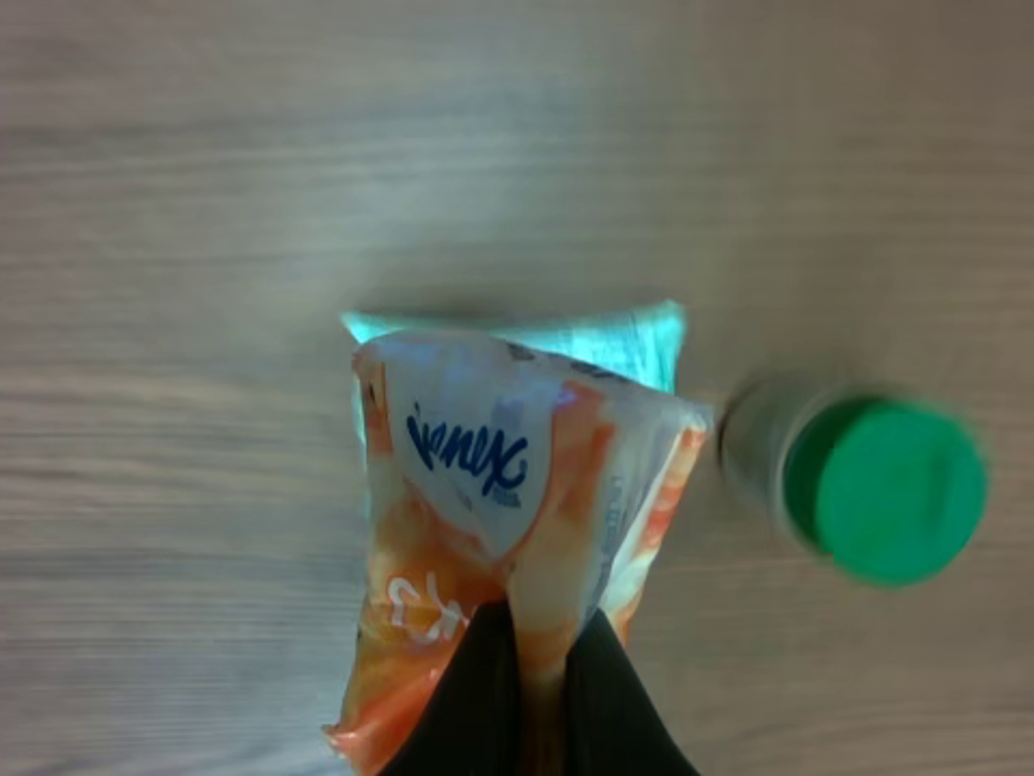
| the green cap span across (cm) | 7 |
| the green cap depth (cm) | 24 |
